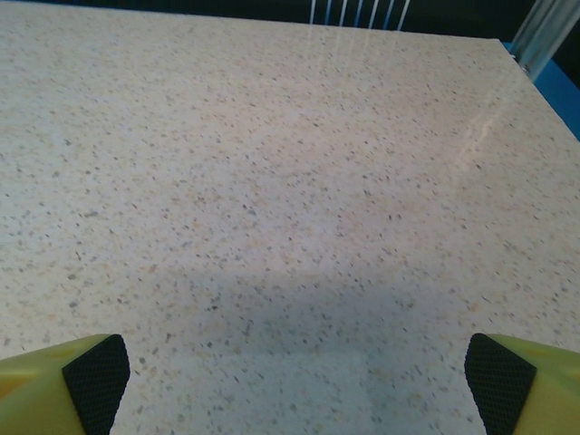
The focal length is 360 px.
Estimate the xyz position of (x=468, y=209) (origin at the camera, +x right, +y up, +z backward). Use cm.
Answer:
(12.9, 0.8, -25.7)

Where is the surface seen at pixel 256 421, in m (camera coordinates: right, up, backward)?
(-0.016, -0.093, -0.164)

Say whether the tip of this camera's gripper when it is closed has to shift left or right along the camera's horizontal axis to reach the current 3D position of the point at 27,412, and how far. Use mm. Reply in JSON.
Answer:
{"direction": "left", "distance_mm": 47}

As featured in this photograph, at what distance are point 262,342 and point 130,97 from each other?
23.5cm

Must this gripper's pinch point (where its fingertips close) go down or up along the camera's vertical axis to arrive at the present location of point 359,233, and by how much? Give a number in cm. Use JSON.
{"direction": "up", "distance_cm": 2.7}

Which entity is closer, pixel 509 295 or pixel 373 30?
pixel 509 295

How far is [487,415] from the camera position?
0.08m

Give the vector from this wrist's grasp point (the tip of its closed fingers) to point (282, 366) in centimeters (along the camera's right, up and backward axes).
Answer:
(-0.6, -3.9, -8.7)

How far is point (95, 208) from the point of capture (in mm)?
226

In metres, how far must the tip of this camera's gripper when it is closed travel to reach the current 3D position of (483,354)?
0.05

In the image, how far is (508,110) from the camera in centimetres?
34.2

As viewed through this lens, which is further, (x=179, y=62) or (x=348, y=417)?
(x=179, y=62)

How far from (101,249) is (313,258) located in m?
0.13

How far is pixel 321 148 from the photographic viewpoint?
0.926 feet

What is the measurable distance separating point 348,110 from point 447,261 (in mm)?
161

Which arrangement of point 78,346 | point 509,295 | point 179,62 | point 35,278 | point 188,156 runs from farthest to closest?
1. point 179,62
2. point 188,156
3. point 509,295
4. point 35,278
5. point 78,346

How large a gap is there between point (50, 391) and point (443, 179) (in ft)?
0.89

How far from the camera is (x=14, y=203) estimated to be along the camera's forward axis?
0.22m

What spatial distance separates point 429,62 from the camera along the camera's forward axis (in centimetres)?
38.2

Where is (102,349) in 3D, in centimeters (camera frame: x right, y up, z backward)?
(-4.4, -3.0, -8.3)

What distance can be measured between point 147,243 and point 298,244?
93 millimetres

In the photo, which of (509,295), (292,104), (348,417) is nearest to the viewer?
(348,417)

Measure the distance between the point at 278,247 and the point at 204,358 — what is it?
0.08m

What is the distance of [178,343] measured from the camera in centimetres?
18.1

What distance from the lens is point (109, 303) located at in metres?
0.19

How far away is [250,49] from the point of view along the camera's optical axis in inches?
14.31

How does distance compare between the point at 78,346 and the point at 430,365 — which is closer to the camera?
the point at 78,346
